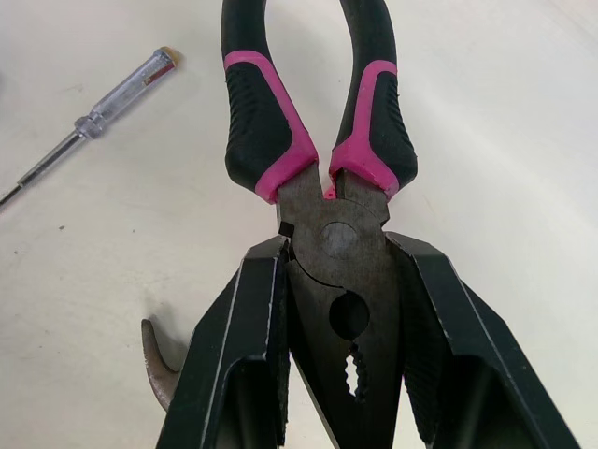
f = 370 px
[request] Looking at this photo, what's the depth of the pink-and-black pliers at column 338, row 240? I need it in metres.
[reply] That's 0.084 m.
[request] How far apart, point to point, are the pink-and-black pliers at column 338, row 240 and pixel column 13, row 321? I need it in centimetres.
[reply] About 16.3 cm, straight-line.
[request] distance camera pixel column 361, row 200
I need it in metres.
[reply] 0.092 m or so.
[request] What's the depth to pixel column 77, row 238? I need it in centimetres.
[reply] It's about 17.8 cm away.
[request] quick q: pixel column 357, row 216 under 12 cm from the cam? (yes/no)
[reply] yes
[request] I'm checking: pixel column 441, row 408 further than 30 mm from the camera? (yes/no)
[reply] yes
